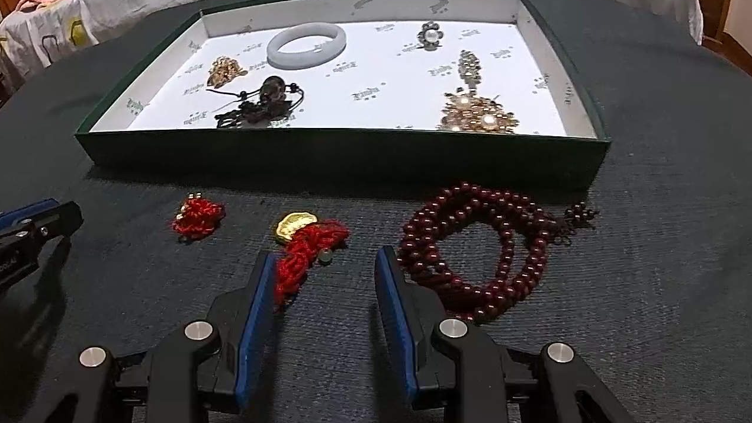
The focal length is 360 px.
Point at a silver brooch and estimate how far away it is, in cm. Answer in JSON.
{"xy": [431, 34], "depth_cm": 26.5}
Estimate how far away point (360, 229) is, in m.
0.166
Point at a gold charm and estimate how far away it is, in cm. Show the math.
Location: (292, 221)
Edges: (276, 236), (309, 213)
Apparent size = √((309 − 276)² + (236 − 213)²) = 40 px
Real size ≈ 1.9 cm
Depth = focal length × real size / apparent size = 360 × 1.9 / 40 = 17.1 cm
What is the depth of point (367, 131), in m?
0.157
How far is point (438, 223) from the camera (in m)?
0.152
